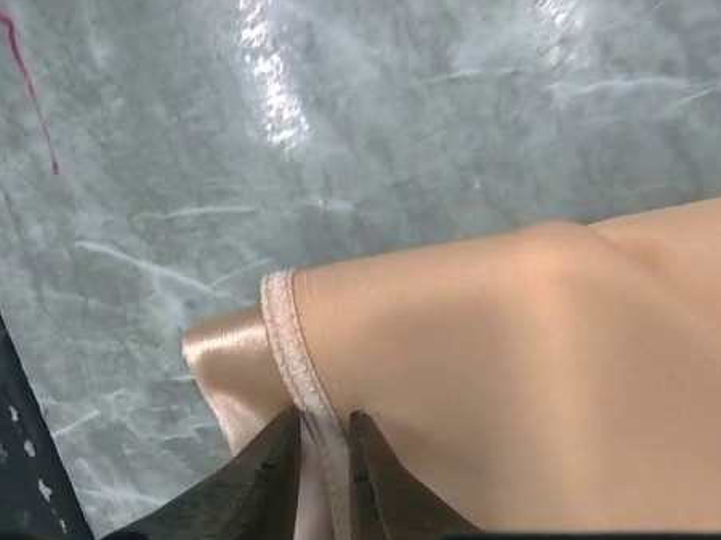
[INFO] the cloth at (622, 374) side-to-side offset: 6 cm right.
